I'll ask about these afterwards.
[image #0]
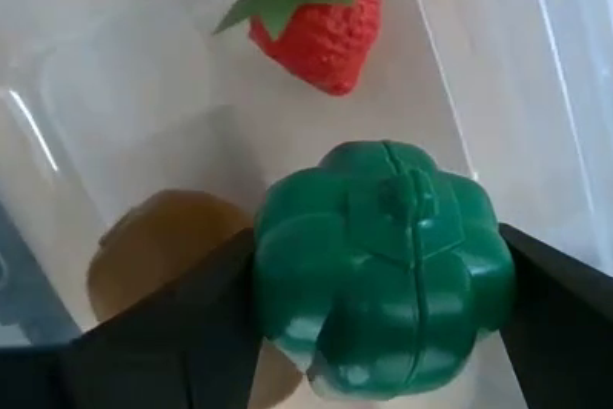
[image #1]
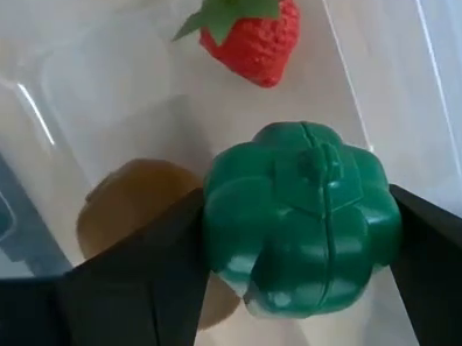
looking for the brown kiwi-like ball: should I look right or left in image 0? Left.
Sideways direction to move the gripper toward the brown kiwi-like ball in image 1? Left.
